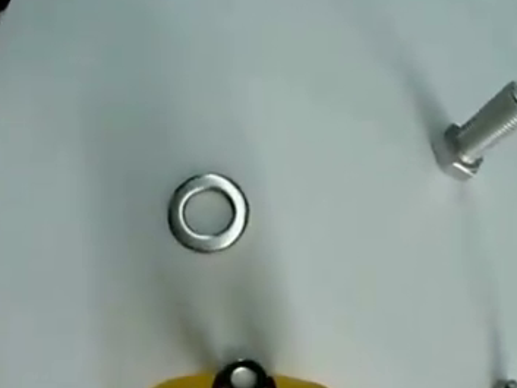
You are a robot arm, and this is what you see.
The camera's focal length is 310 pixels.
Input: Not the length, the width: how wide is the tiny washer at (196,242)?
Output: 3.4 cm
